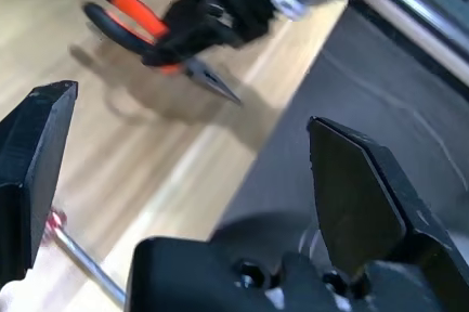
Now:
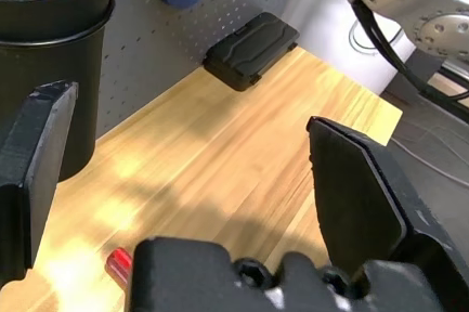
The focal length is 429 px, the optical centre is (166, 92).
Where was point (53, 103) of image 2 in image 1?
on the gripper
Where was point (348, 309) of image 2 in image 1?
on the gripper
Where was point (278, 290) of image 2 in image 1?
on the gripper
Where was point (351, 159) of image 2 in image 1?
on the gripper
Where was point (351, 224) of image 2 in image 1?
on the gripper
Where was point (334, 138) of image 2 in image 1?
on the gripper
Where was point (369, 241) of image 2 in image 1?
on the gripper
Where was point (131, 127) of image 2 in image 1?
out of view
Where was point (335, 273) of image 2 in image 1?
on the gripper
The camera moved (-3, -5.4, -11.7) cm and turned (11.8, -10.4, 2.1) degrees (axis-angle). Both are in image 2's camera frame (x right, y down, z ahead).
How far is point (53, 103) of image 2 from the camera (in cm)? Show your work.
In image 1: it moves with the camera, so can't triangulate
Depth ≈ 10.3 cm
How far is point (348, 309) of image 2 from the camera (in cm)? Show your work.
In image 1: it moves with the camera, so can't triangulate
Depth ≈ 5.9 cm
